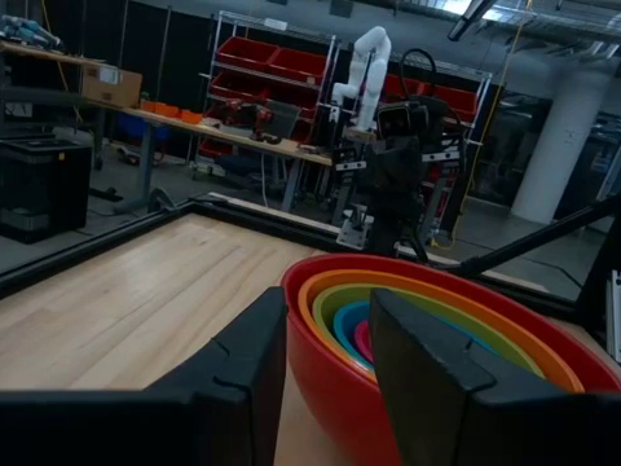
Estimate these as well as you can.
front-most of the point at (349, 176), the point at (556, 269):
the point at (349, 176)
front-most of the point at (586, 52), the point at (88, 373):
the point at (88, 373)
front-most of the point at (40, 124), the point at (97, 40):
the point at (40, 124)
